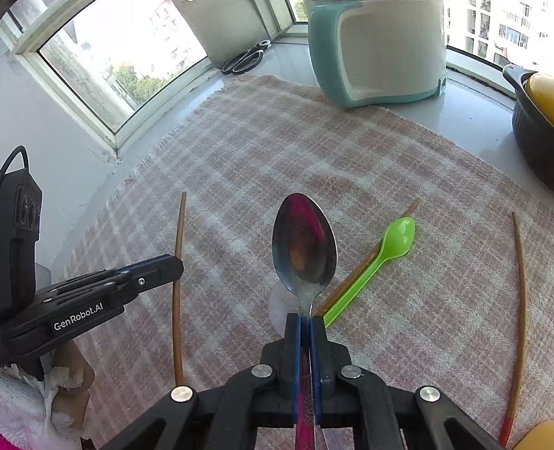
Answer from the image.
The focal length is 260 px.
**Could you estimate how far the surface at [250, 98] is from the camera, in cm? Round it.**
36 cm from the camera.

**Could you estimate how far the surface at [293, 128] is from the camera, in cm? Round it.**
29 cm from the camera.

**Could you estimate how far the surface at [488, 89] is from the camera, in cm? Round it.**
23 cm from the camera.

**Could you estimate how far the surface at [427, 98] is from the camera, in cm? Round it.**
26 cm from the camera.

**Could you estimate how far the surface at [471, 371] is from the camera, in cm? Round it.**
12 cm from the camera.

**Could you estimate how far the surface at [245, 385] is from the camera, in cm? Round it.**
7 cm from the camera.

